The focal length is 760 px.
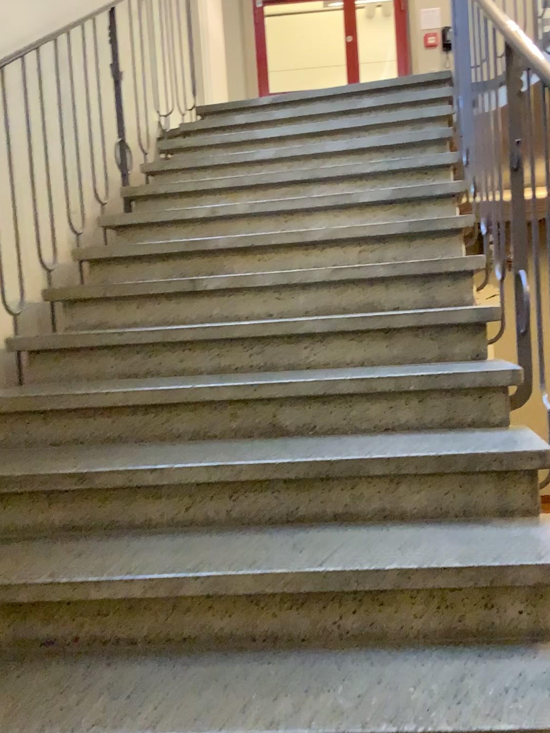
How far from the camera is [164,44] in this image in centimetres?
461

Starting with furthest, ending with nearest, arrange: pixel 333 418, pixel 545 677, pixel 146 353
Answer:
pixel 146 353
pixel 333 418
pixel 545 677

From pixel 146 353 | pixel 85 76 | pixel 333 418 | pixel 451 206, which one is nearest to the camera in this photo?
pixel 333 418

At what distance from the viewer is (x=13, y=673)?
5.12 feet

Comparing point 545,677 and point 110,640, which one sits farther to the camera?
point 110,640

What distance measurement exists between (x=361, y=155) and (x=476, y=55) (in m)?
1.13

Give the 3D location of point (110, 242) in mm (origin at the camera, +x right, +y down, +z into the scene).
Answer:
(-724, -547, 3382)

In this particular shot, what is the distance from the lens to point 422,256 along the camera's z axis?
8.99 feet

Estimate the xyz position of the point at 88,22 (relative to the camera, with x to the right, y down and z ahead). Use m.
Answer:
(-0.85, -1.57, 3.51)

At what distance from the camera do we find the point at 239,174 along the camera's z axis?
3.79 m

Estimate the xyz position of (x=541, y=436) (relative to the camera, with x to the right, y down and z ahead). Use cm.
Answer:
(62, 16, 176)

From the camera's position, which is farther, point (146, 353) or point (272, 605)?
point (146, 353)

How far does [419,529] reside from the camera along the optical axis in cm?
175

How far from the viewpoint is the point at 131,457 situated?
2093 millimetres

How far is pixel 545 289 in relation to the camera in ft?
5.64

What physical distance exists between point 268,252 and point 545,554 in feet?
5.70

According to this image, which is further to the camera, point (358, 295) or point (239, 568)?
point (358, 295)

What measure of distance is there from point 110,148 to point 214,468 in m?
2.20

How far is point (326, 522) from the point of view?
1.87 meters

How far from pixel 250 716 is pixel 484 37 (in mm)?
2182

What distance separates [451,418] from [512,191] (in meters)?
0.65

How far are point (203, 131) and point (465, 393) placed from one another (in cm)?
294

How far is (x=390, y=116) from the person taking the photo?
4109mm
